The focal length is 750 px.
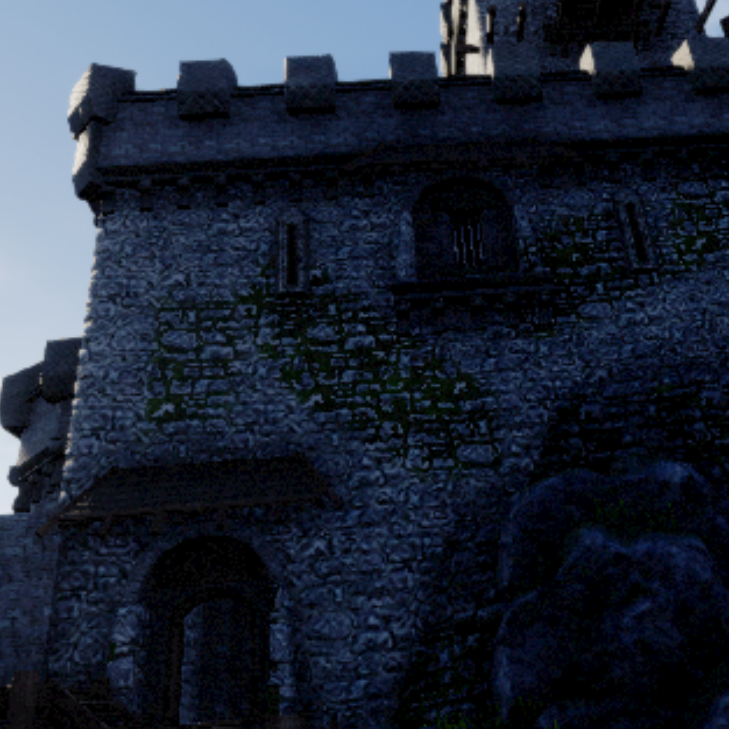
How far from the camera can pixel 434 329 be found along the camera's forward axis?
18608 millimetres

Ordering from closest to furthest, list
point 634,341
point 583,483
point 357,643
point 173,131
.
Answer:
point 583,483 → point 357,643 → point 634,341 → point 173,131

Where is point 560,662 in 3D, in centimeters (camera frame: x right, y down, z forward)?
(333, 501, 1232)

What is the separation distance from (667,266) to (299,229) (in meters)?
9.95

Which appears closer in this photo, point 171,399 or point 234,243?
point 171,399

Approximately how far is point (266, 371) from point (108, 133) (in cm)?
872

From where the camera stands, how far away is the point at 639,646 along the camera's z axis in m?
11.5

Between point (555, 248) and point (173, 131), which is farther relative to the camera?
point (173, 131)

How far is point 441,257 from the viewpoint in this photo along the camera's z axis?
2023 centimetres

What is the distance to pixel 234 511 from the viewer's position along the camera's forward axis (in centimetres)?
1745

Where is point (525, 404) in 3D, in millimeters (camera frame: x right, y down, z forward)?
(3967, 940, 17821)

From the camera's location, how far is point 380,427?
17946 millimetres

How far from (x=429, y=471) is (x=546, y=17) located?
2302cm

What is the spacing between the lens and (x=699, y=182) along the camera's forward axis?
791 inches

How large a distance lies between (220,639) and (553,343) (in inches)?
487

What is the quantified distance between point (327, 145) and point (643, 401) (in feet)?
36.8

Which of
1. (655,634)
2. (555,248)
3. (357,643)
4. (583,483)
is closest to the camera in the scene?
(655,634)

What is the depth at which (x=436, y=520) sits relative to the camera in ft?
55.3

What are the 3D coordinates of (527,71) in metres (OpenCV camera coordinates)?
(4.81, -8.62, 21.15)

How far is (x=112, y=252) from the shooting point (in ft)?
68.0

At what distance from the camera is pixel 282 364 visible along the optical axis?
1889cm

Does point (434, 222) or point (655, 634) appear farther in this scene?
point (434, 222)

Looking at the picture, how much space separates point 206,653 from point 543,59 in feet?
82.7
